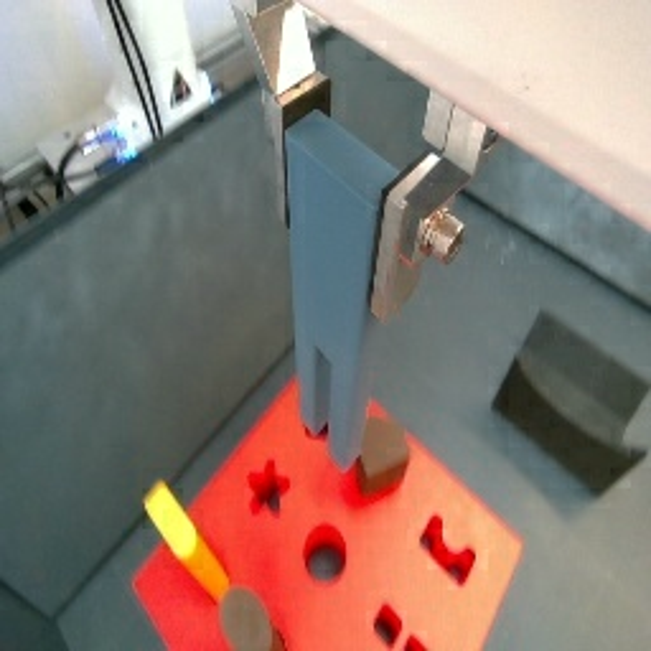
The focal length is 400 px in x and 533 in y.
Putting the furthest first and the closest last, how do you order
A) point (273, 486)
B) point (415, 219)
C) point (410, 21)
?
point (273, 486) → point (415, 219) → point (410, 21)

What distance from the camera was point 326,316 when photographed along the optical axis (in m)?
0.172

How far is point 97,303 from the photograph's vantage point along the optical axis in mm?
369

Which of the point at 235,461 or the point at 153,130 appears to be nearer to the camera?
the point at 235,461

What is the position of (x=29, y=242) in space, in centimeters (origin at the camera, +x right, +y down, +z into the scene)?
(-25.0, -5.6, 34.1)

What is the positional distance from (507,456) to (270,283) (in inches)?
11.63

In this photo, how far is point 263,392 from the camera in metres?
0.459

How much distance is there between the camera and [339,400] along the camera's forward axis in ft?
0.637

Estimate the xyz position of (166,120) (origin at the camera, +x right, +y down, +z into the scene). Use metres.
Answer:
(-0.212, -0.219, 0.555)

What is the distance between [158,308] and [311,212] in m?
0.303

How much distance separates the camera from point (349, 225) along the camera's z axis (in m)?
0.126

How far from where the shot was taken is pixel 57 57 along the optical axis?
2.501 ft

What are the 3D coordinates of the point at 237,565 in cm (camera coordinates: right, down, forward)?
(-6.6, 14.7, 32.7)

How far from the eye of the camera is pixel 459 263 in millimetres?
548

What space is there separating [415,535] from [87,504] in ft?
0.975

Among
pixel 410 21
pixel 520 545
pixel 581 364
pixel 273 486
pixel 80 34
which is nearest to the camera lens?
pixel 410 21

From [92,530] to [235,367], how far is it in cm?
17.7

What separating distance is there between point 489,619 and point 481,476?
0.402 ft

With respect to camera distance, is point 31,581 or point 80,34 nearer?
point 31,581

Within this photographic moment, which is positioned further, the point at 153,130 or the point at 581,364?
the point at 153,130

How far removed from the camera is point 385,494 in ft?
1.153

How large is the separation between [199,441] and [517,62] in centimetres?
40.7

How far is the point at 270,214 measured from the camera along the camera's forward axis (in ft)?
1.526
